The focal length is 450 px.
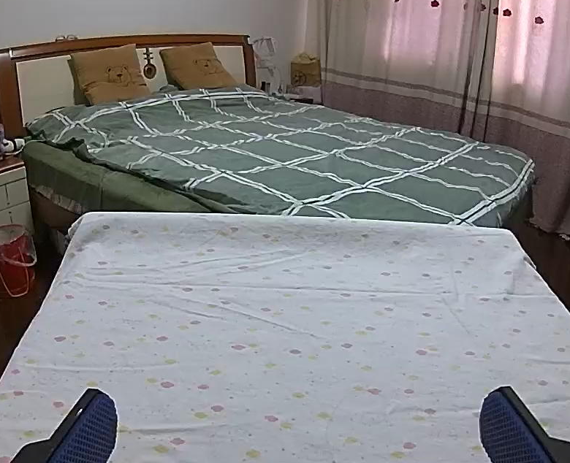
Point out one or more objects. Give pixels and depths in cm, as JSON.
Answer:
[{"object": "red bucket", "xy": [9, 258], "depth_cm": 162.8}, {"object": "cloth", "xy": [298, 318], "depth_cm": 43.6}, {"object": "green checked cover", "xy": [283, 148], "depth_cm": 182.1}]

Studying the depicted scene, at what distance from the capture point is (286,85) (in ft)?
12.229

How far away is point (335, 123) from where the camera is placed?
242.8 centimetres

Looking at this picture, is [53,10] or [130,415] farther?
[53,10]

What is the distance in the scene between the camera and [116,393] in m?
0.324

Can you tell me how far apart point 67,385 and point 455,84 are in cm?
322.2

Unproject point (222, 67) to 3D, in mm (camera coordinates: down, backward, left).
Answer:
(-1091, -2824, 412)

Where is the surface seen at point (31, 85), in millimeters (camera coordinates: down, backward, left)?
(-787, -1991, 1315)

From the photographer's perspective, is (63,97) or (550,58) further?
(550,58)

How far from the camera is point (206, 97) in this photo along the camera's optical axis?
2.529 meters

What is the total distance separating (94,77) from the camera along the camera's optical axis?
2.166 meters

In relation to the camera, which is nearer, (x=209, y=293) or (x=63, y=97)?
(x=209, y=293)

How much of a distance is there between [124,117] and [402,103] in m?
2.096

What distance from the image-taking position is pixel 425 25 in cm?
298.9

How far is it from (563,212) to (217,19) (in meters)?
2.741

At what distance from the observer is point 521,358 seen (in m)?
0.392

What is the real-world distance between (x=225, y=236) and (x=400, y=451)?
354 millimetres

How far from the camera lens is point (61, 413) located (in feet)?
0.967
